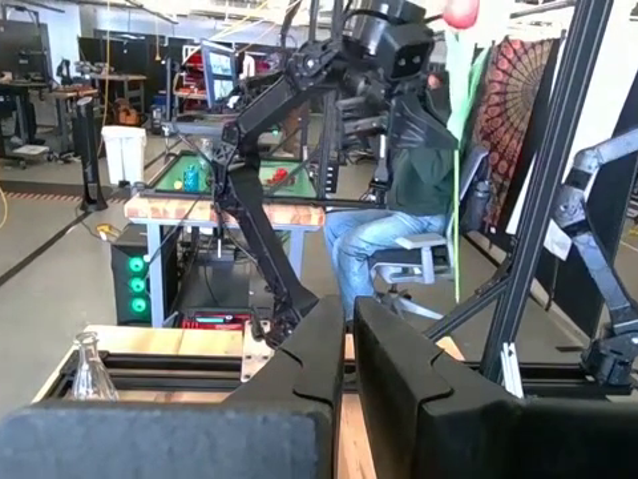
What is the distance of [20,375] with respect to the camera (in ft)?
6.366

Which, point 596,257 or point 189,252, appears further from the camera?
point 189,252

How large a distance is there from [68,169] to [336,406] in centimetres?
593.0

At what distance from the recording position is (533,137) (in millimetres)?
3120

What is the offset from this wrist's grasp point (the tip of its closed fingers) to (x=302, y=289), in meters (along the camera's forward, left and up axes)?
(0.601, 0.036, -0.062)

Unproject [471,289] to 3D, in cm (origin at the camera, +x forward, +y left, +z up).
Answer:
(310.8, -109.4, -35.8)

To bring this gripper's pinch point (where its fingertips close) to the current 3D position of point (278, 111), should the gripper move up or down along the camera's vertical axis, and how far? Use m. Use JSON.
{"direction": "up", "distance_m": 0.205}

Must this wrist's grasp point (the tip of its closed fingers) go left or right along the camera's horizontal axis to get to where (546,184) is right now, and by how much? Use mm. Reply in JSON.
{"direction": "right", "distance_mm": 329}

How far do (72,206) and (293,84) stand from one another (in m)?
4.161

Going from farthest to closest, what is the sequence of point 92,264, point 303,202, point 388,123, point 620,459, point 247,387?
point 92,264, point 303,202, point 388,123, point 247,387, point 620,459

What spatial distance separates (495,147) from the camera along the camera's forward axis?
11.710ft

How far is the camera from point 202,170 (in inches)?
80.21

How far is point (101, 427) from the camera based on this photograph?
34mm

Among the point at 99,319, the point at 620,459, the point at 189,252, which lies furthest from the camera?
the point at 189,252

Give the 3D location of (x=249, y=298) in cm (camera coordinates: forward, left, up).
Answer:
(227.6, 37.0, -31.3)

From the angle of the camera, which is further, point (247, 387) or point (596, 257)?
point (596, 257)

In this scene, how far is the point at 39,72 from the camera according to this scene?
4.990 metres

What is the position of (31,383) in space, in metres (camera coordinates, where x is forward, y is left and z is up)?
(1.902, 1.300, -0.651)

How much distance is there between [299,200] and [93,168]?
119.07 inches

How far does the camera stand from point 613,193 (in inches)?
89.69

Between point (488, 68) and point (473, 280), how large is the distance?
1.838 metres

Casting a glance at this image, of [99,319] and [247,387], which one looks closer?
[247,387]

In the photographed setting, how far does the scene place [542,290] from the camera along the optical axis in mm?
3094

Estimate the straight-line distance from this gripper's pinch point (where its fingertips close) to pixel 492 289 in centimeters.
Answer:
65.4

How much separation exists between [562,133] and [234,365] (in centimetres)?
64.0

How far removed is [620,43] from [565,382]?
216.0 cm

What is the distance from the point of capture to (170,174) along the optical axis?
2.051 meters
